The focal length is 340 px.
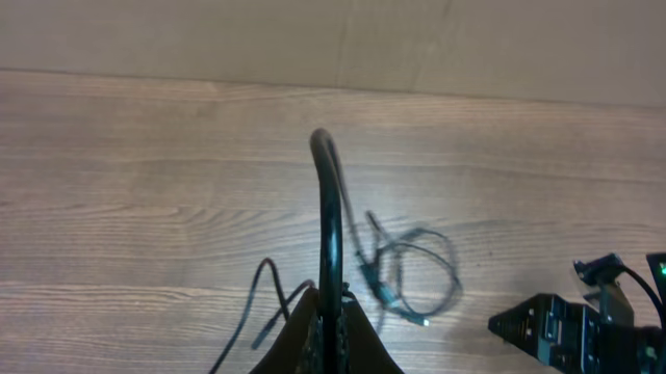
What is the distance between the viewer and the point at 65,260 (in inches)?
19.45

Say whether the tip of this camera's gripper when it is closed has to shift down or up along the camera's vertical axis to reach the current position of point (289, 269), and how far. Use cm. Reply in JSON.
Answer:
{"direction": "down", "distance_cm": 9.2}

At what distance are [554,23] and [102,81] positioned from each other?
0.771 meters

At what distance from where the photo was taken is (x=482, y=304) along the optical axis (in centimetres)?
52.1

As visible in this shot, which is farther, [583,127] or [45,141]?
[583,127]

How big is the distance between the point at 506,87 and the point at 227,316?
0.635 metres

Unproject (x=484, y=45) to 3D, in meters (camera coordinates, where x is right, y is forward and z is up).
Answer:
(0.247, 0.552, 0.234)

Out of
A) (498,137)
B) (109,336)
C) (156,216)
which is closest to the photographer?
(109,336)

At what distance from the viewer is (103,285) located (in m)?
0.486

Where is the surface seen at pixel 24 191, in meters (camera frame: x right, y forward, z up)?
(-0.488, 0.528, -0.007)

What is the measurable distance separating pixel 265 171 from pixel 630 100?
28.92 inches

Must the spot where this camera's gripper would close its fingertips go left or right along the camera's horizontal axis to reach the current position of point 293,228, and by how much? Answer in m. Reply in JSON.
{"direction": "left", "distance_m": 0.063}

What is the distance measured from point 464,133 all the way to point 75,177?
67.9cm

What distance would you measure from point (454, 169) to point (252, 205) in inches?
14.10

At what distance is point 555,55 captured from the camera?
22.43 inches

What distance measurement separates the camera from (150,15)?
0.507 metres

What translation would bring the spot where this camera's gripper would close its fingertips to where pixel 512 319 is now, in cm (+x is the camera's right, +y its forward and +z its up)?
(20.2, 28.3, -11.5)

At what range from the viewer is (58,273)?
48.7 cm

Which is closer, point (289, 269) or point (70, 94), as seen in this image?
point (289, 269)

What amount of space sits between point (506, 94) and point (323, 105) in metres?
0.362

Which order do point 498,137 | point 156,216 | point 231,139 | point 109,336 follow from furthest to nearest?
point 498,137 > point 231,139 > point 156,216 > point 109,336

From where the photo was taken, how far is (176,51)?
1.877ft

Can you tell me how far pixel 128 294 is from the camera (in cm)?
48.4

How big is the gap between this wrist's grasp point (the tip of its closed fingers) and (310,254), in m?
0.440

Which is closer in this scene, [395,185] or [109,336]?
[109,336]

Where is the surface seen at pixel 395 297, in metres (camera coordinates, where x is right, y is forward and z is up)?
(0.094, 0.515, -0.168)

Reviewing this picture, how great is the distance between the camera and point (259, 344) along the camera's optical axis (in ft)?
1.558
